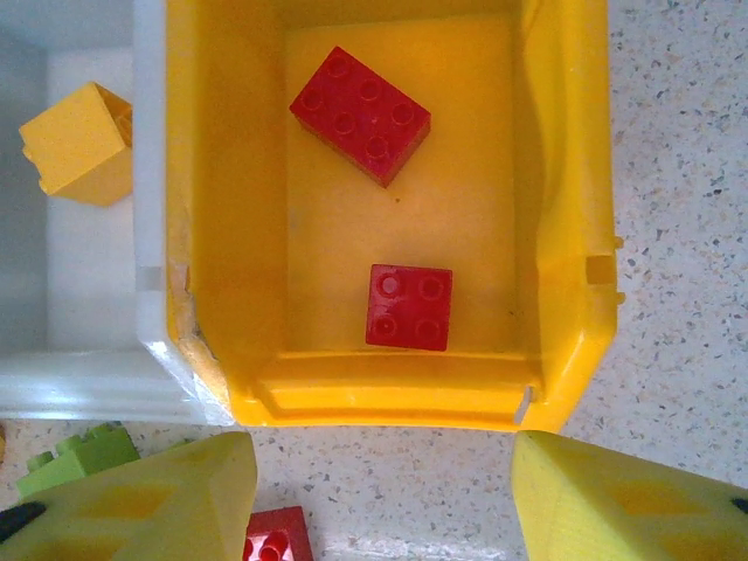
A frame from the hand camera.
the adjoining white bin located at (70,362) side relative to gripper (left/right)	left
vertical error from the gripper's centerline to the yellow-orange cube located at (80,143), wrist view (mm; positive means up)	43
fingertips to the square red brick located at (409,306) along approach axis (mm)	86
the smooth yellow bin located at (561,234) up/down offset (gripper frame) (mm; positive means up)	30
wrist-cam vertical offset from the tool axis to the oblong red brick located at (360,115) (mm; positive means up)	53
left or right from the gripper to the square red brick located at (409,306)	right
required lateral move for the yellow-orange cube located at (80,143)	left
